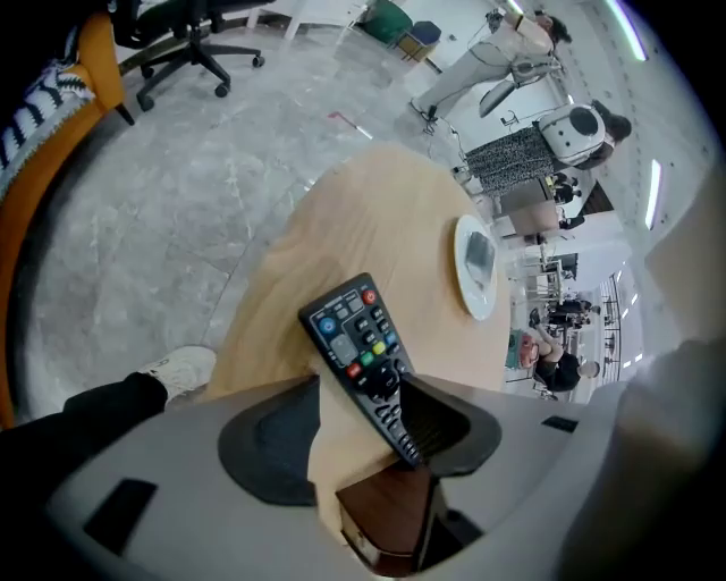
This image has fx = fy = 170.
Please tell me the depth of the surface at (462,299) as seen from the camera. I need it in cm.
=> approximately 20.1cm
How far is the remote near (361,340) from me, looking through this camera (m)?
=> approximately 0.102m
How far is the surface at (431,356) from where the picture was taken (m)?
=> approximately 0.165m
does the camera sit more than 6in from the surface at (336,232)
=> no
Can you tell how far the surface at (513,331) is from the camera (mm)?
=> approximately 1023mm
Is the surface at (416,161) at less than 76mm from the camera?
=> no
